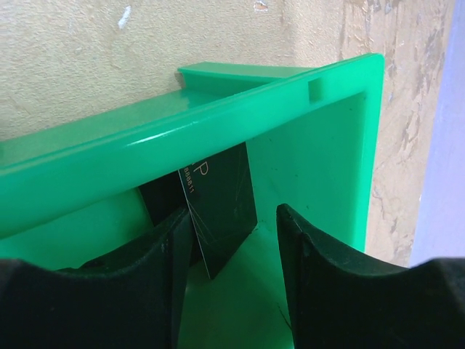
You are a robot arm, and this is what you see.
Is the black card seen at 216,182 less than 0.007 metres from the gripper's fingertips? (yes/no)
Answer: no
